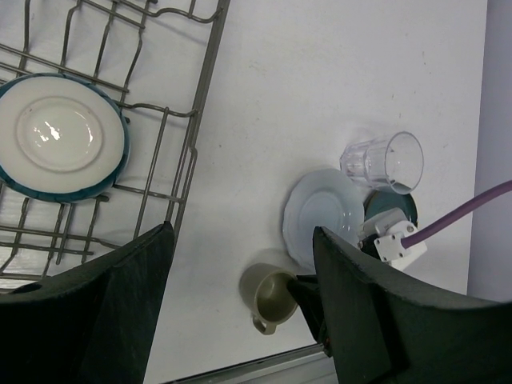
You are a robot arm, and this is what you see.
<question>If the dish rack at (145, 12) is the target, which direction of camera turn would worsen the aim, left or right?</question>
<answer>right</answer>
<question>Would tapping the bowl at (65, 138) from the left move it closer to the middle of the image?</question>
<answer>yes</answer>
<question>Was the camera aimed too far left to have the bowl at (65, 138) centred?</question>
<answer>no</answer>
